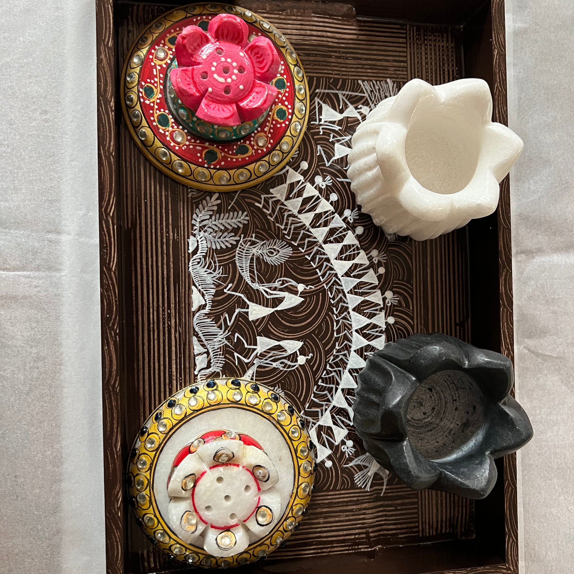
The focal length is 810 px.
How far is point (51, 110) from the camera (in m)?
0.462
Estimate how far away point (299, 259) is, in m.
0.444
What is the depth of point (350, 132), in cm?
45.0
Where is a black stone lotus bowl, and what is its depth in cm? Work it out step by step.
Pixel: (439, 414)
Opposite edges: (361, 371), (513, 451)
Size in the image = sqrt((513 - 361)**2 + (451 - 371)**2) = 172 px
Physical size ~ 8.8 cm
Depth = focal length * physical size / size in the image = 810 * 8.8 / 172 = 41.4 cm
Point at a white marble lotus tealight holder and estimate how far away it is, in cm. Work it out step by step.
Pixel: (430, 158)
Opposite edges: (361, 206), (491, 116)
Size in the image = sqrt((491 - 361)**2 + (206 - 116)**2) = 158 px
Physical size ~ 8.0 cm
Depth = focal length * physical size / size in the image = 810 * 8.0 / 158 = 41.0 cm
